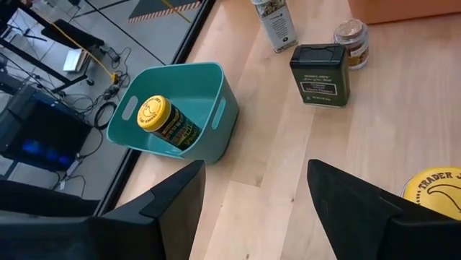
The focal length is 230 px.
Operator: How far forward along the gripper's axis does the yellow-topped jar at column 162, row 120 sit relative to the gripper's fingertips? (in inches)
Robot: Approximately 7.3in.
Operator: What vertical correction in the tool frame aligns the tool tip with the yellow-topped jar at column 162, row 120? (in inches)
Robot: It's 1.2in down in the gripper's frame.
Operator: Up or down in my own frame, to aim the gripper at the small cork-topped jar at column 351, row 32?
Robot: Go up.
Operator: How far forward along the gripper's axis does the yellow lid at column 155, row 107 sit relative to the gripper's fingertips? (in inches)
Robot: Approximately 7.6in.
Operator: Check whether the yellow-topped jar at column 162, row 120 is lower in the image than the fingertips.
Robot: No.
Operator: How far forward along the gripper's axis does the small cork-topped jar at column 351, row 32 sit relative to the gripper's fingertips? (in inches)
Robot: Approximately 8.2in.
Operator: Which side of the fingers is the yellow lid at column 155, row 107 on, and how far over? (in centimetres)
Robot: Around 10.8cm to the left.
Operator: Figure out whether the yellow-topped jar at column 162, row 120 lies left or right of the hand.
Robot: Left!
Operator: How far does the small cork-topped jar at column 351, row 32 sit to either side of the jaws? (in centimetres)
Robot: Should be 13.3cm to the right.
